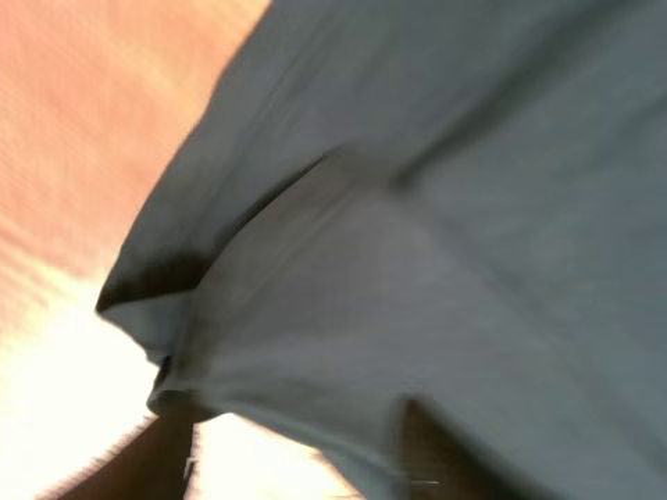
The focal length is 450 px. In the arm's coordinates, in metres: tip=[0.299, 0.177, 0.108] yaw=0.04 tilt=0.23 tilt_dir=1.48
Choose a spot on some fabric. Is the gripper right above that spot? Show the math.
Fabric: at (441, 222)
Where the gripper would land: (292, 266)
Gap right in the image ≈ 0.069 m
Gap up in the image ≈ 0.020 m
Image right, in the arm's axes = (cos(yaw), sin(yaw)) = (cos(0.04), sin(0.04)) = (0.999, 0.040)
Image up, in the arm's axes = (-sin(yaw), cos(yaw)) = (-0.040, 0.999)
Move = gap right × image right + gap up × image up = 0.069 × (0.999, 0.040) + 0.020 × (-0.040, 0.999) = (0.068, 0.023) m
Goal = tip + move = (0.299, 0.177) + (0.068, 0.023) = (0.367, 0.200) m
Length of the move = √(0.068² + 0.023²) = 0.072 m
Lined up (within 0.02 m)? 0.072 ≥ 0.02, so no
